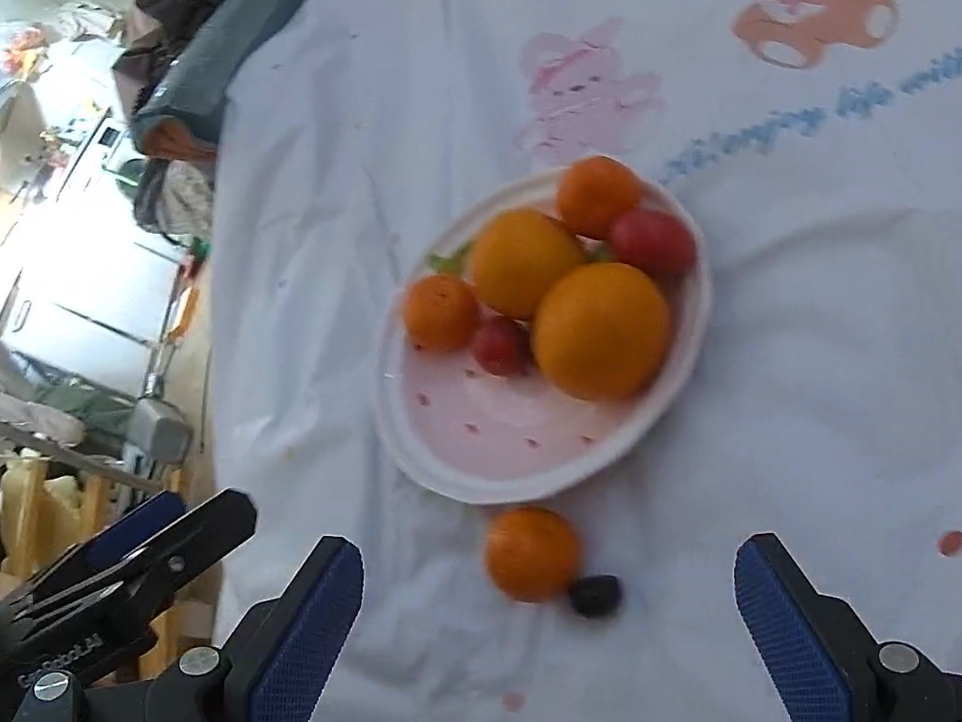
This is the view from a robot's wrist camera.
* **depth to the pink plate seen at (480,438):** 30.4 cm
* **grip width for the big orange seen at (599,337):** 6.0 cm
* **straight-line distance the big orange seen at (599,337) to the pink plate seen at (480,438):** 10.1 cm
